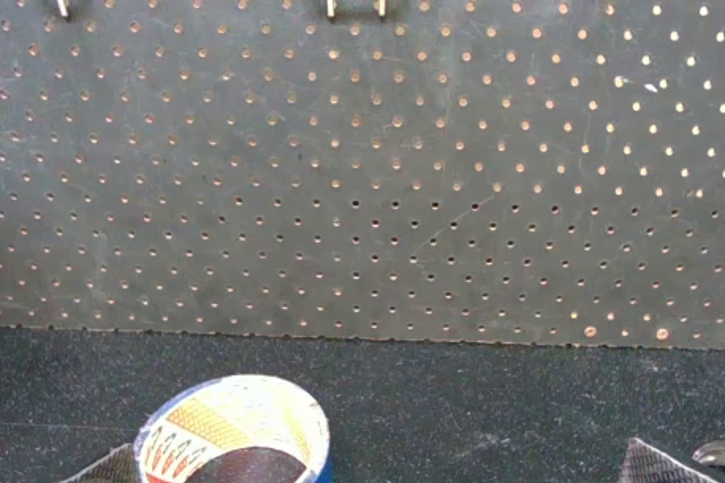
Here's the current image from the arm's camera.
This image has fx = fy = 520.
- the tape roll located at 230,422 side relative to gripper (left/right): Left
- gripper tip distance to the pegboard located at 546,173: 0.264 m
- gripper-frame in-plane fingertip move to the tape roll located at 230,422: Left by 0.084 m, then down by 0.123 m
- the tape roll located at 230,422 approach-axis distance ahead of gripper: 0.139 m
